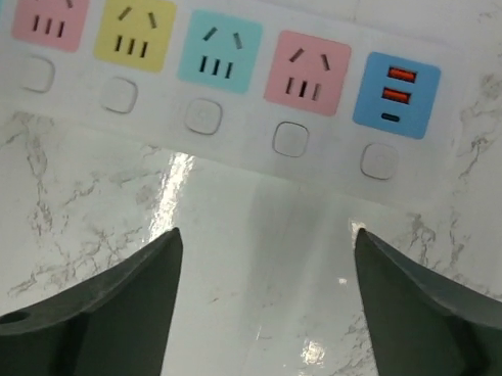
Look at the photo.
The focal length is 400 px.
Which way, left or right, should the robot turn its wrist to bring the pink outlet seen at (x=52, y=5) to the middle of the picture?
Answer: Left
Which way, left or right, would the power strip travel in the picture if someone kicked it straight away from the pink outlet?
Answer: Right
